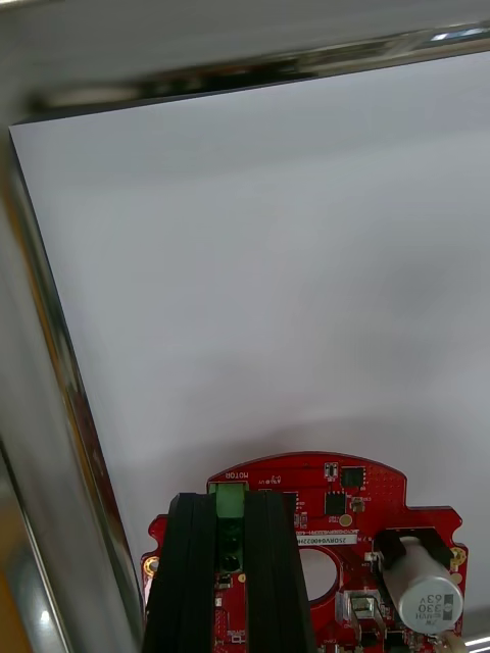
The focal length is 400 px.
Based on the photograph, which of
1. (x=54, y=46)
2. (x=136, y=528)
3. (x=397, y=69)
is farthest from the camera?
(x=136, y=528)

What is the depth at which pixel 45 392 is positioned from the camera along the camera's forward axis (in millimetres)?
122

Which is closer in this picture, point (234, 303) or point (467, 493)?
point (234, 303)

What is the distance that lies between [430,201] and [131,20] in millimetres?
97

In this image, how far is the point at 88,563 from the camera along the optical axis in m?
0.14

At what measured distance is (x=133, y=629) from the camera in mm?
146

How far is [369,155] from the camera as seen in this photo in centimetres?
12.1

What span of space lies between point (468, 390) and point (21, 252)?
0.493 ft

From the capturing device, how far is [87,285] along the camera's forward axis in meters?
0.12

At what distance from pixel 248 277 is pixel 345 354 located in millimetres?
42

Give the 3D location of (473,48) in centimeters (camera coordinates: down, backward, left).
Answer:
(-7.9, -11.7, -7.0)

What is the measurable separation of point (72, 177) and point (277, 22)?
6.8cm

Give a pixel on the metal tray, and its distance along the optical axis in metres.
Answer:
(42,337), 0.118 metres

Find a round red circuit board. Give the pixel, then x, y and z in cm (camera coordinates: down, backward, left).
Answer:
(338,510), at (6.0, -12.3, -3.2)

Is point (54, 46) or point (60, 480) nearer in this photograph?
point (54, 46)

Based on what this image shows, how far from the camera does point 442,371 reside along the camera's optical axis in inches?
5.38

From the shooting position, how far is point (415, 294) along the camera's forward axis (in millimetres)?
131

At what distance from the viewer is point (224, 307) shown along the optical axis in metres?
0.13

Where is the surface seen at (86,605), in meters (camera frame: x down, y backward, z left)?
(0.106, -0.146, 0.055)
